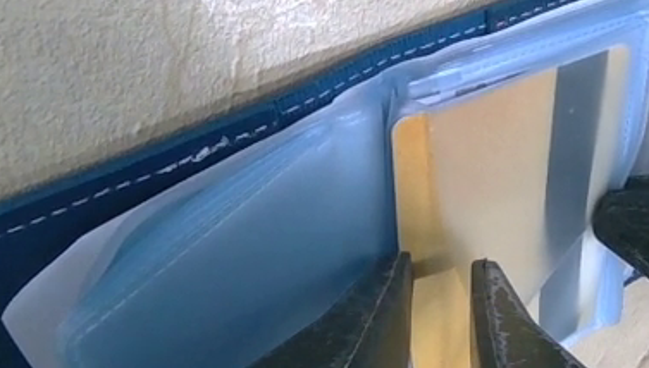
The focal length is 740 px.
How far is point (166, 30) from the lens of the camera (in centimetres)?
11.4

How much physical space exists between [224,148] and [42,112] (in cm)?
2.7

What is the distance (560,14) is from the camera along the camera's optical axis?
0.140 m

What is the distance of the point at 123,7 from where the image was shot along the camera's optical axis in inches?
4.33

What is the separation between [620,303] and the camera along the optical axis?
0.666 ft

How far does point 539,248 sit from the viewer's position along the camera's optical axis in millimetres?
169

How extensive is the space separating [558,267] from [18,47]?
126mm

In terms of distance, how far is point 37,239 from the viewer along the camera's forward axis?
11.9 cm

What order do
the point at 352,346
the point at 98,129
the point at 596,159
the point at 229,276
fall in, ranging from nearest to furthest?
the point at 352,346 < the point at 98,129 < the point at 229,276 < the point at 596,159

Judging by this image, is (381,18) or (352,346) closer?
(352,346)

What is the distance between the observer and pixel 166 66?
0.383ft

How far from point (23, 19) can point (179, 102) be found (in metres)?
0.024

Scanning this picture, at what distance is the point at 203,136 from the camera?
123 mm

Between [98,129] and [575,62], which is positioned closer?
[98,129]

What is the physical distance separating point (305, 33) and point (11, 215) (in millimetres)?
51

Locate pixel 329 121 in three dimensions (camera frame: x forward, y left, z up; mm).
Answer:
(131, -1, 11)

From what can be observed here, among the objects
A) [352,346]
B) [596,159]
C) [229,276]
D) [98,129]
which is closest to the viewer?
[352,346]

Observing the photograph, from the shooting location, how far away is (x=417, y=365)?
0.558 ft

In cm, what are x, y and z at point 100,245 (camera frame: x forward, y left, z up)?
(12.5, 3.4, -0.9)

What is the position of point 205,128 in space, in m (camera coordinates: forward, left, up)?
(0.123, 0.018, 0.009)

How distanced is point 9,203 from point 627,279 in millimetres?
159

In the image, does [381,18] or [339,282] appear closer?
[381,18]

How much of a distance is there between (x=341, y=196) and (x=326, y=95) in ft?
0.069
